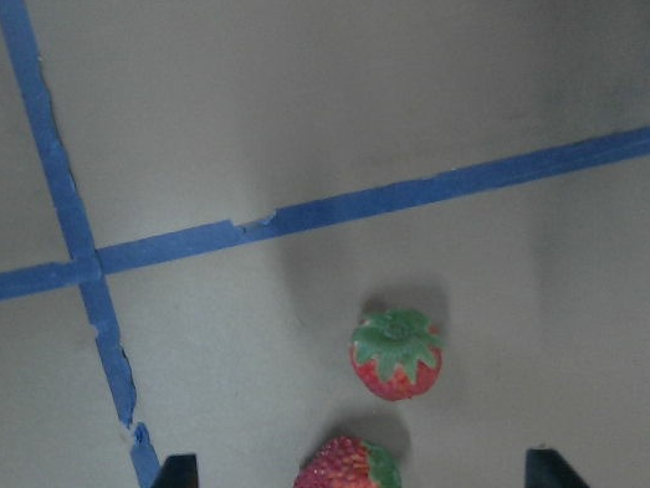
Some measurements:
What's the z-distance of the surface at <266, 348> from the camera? 214 millimetres
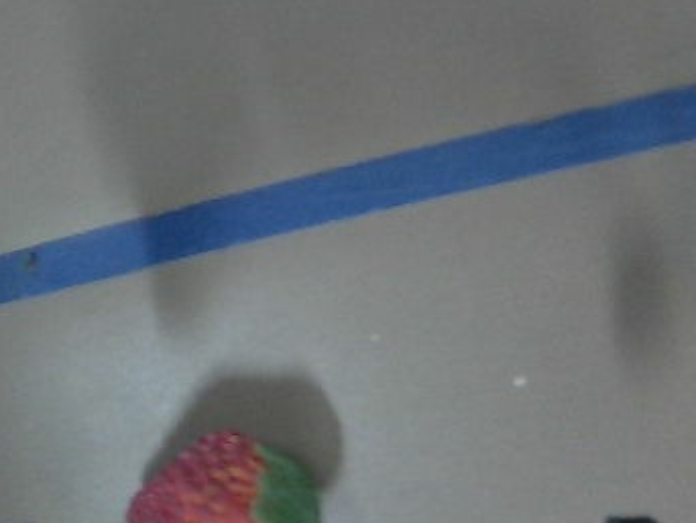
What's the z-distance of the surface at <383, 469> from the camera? 194 millimetres
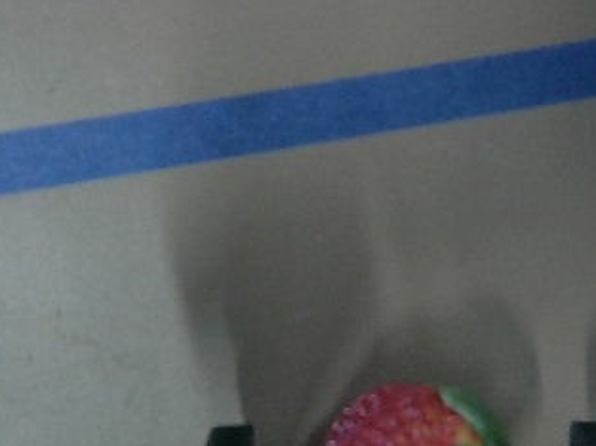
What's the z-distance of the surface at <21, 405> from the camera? 159 millimetres
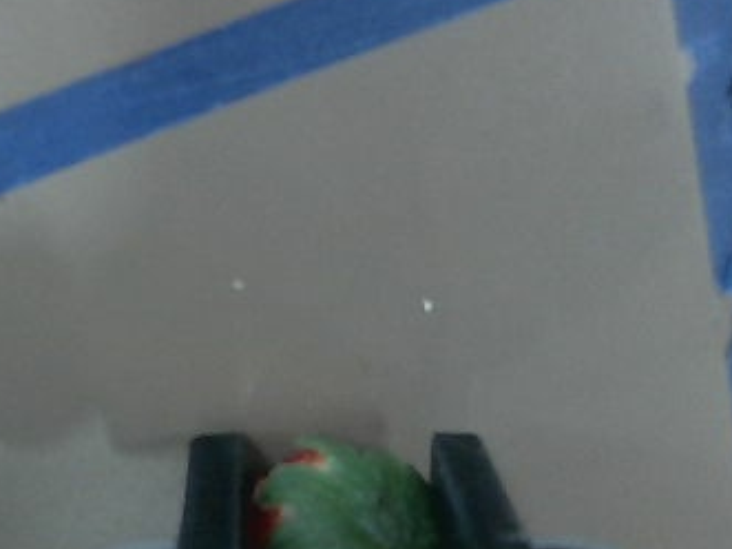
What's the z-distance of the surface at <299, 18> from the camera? 132 millimetres
